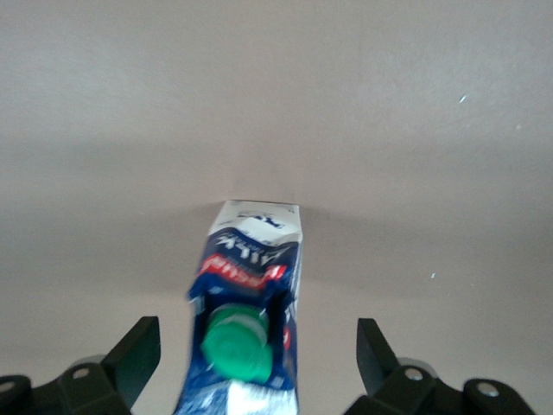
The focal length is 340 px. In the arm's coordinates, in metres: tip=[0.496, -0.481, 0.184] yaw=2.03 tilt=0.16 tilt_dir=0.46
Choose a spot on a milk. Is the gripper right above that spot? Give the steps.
Milk: pixel (248, 311)
Where the gripper would land: (258, 337)
Error right in the image ≈ -0.004 m
Error up in the image ≈ 0.012 m
Image right, in the arm's axes = (cos(yaw), sin(yaw)) = (cos(2.03), sin(2.03)) = (-0.443, 0.896)
Image up, in the arm's axes = (-sin(yaw), cos(yaw)) = (-0.896, -0.443)
Move = error right × image right + error up × image up = -0.004 × (-0.443, 0.896) + 0.012 × (-0.896, -0.443) = (-0.009, -0.009) m
New position = tip + move = (0.496, -0.481) + (-0.009, -0.009) = (0.487, -0.490) m
Distance to move = √((-0.009)² + (-0.009)²) = 0.013 m
Lined up (within 0.02 m)? 0.013 < 0.02, so yes
